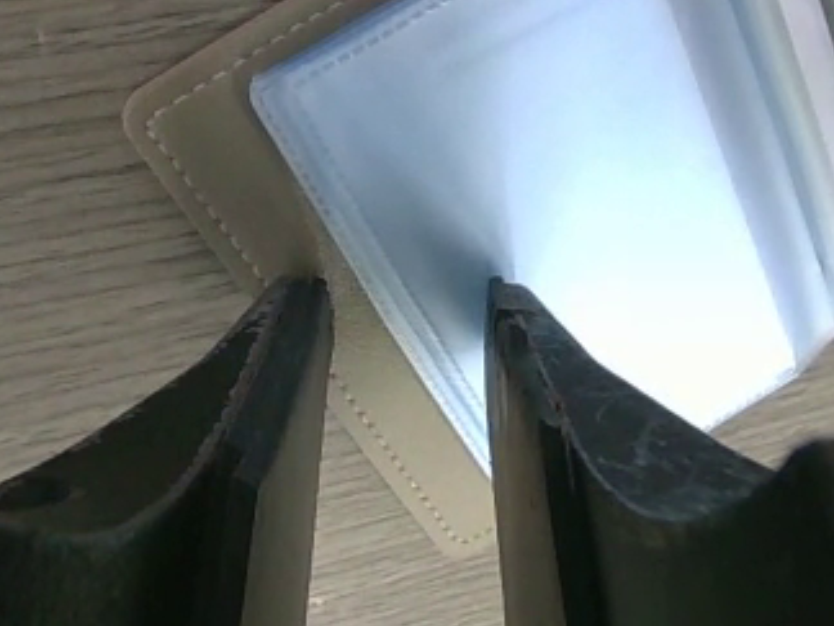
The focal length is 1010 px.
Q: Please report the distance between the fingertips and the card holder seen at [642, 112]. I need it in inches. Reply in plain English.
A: The gap between the jaw tips and the card holder seen at [642, 112] is about 1.8 inches.
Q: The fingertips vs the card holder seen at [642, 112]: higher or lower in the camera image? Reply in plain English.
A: The fingertips are lower in the camera image.
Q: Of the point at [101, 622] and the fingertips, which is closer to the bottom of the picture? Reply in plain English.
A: The point at [101, 622] is closer to the bottom edge than the fingertips.
